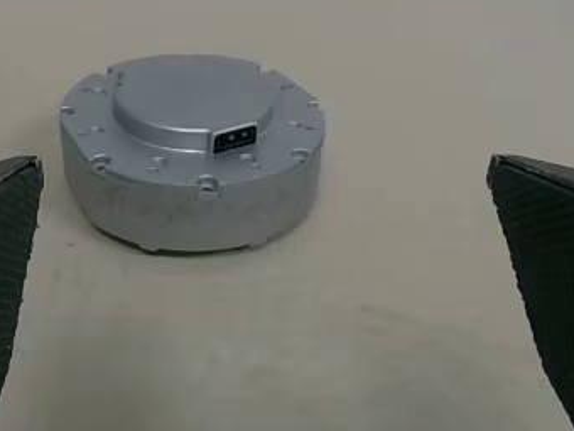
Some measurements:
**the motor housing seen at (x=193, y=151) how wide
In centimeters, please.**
approximately 8.4 centimeters

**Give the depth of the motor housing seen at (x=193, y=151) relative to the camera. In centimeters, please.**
approximately 21.0 centimeters

